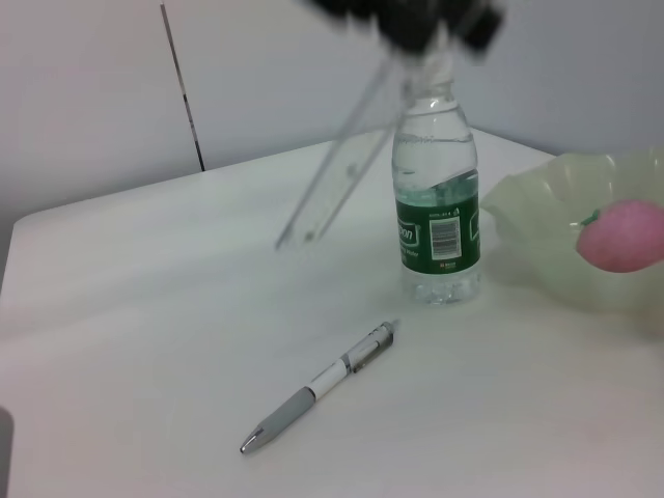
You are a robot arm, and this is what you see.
depth to the bottle: 0.43 meters
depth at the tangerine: tangerine not found
depth of the pen: 0.38 meters
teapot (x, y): not in view
the spot at pixel column 332, row 239 ↔ the spot at pixel column 525, row 355 distance: 0.25 meters
pink peach (x, y): column 623, row 237
camera-to-spot at pixel column 183, row 150 distance: 0.84 meters
